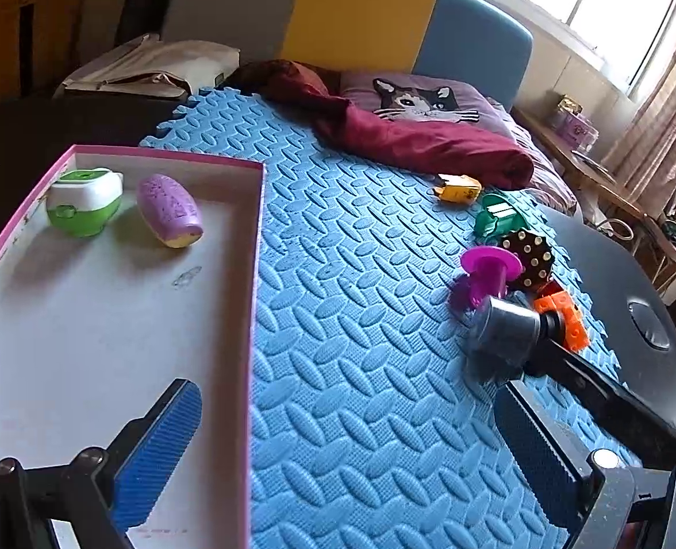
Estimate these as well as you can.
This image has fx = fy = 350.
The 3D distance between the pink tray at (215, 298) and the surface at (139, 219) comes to 9.9 centimeters.
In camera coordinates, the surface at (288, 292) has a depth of 24.4 centimeters.
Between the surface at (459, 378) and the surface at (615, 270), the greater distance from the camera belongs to the surface at (615, 270).
